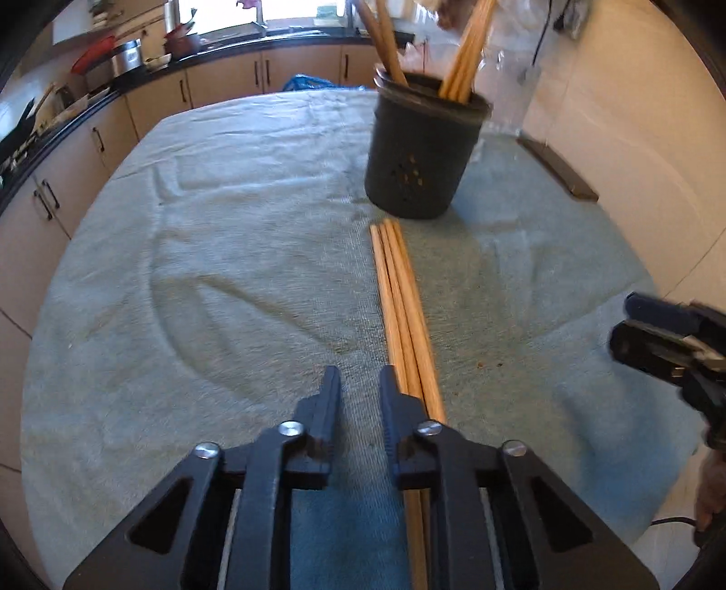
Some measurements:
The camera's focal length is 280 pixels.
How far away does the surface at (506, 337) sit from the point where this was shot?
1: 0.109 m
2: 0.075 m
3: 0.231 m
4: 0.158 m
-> 4
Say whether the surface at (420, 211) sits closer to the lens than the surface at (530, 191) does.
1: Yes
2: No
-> 1
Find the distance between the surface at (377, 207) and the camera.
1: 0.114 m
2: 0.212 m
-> 2
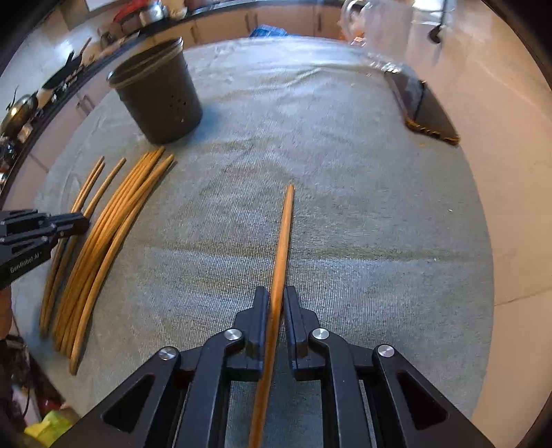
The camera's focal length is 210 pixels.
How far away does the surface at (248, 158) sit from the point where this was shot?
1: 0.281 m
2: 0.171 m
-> 2
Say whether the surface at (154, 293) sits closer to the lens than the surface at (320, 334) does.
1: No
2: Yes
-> 1
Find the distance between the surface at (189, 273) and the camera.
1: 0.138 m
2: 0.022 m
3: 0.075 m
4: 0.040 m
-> 1
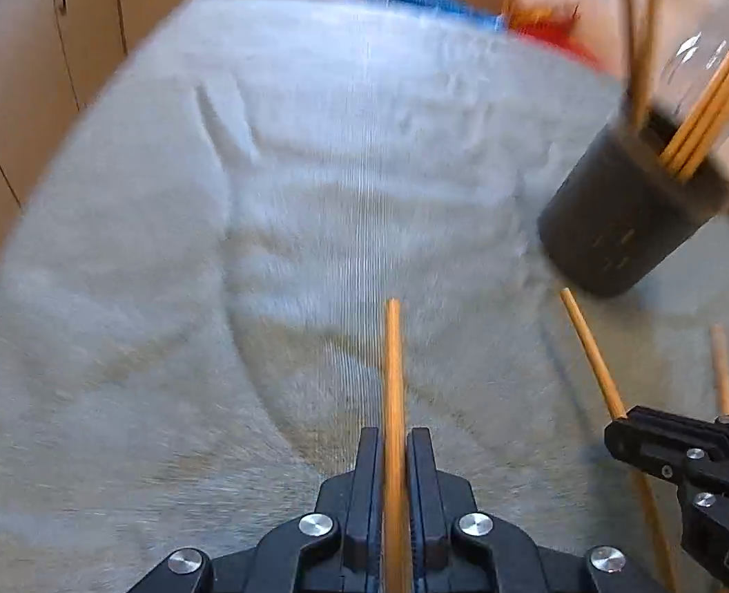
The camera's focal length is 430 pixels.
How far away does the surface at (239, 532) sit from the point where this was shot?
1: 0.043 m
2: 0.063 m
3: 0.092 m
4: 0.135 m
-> 4
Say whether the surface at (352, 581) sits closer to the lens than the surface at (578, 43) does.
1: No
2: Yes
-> 2
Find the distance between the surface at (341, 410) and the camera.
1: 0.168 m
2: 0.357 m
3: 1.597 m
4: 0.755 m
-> 1
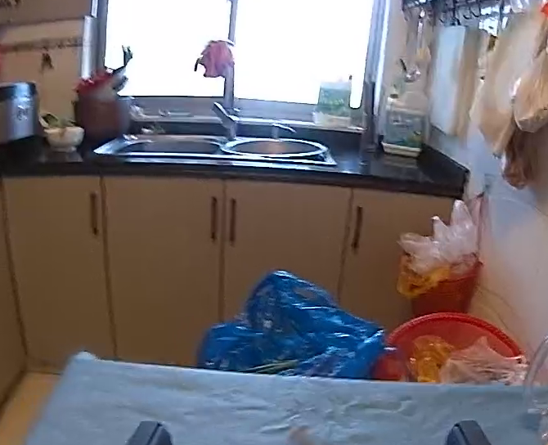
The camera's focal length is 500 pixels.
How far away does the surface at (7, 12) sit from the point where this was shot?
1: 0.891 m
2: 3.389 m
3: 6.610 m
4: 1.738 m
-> 4
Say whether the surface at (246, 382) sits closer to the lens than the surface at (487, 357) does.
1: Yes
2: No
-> 1
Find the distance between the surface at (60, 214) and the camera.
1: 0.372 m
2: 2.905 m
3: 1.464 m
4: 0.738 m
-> 3
